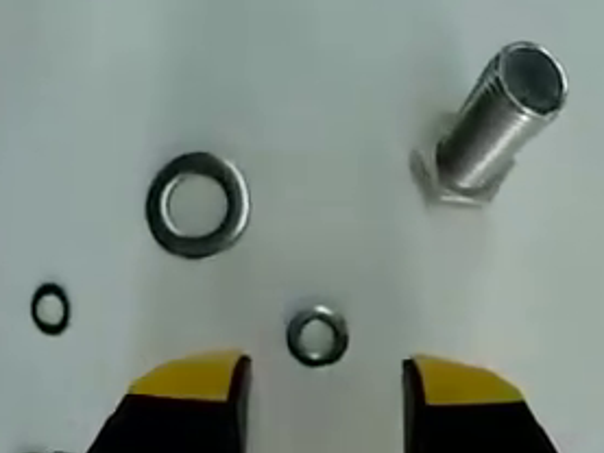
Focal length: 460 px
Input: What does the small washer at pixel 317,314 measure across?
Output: About 1.9 cm.
